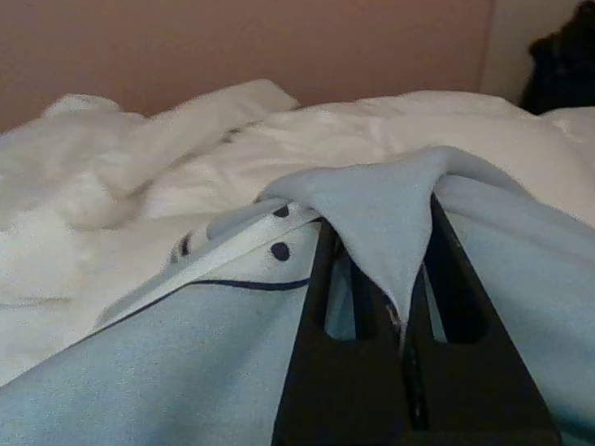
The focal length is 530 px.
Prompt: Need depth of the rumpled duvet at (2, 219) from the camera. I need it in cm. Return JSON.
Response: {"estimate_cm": 103.5}

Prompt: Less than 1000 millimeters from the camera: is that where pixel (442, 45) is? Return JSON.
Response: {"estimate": false}

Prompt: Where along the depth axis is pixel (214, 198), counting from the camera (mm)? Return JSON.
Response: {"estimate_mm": 1212}

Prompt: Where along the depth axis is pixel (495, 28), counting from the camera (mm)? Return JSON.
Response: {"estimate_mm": 2047}

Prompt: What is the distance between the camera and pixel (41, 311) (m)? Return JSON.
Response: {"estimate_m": 1.084}

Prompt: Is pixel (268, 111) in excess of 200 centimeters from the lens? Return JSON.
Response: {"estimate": false}

